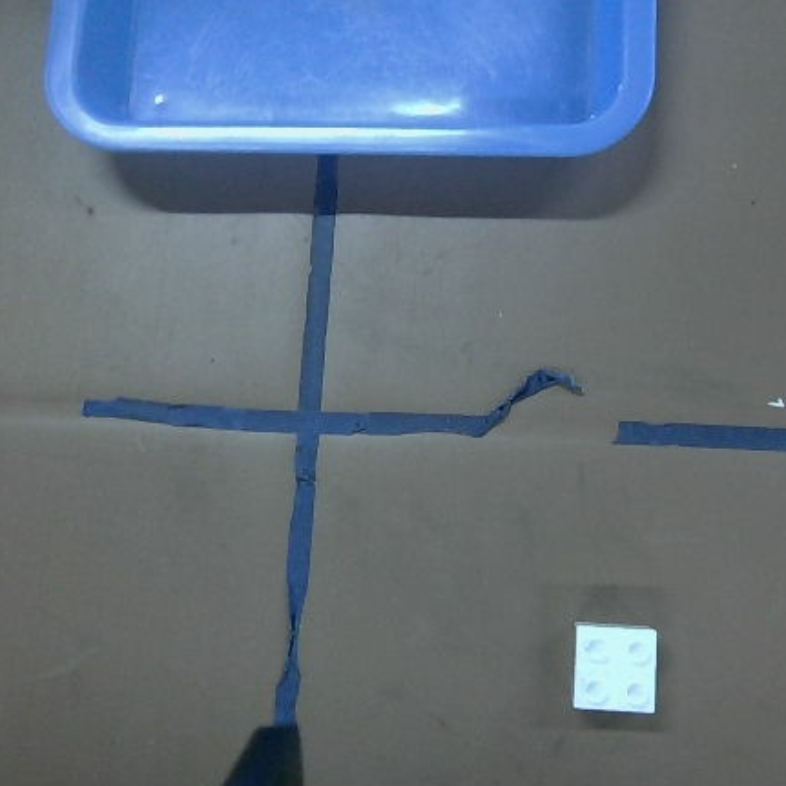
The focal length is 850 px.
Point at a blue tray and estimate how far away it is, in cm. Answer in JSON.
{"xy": [422, 77], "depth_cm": 39.3}
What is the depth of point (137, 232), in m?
0.388
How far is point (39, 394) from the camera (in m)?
0.380
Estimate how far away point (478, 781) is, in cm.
34.7
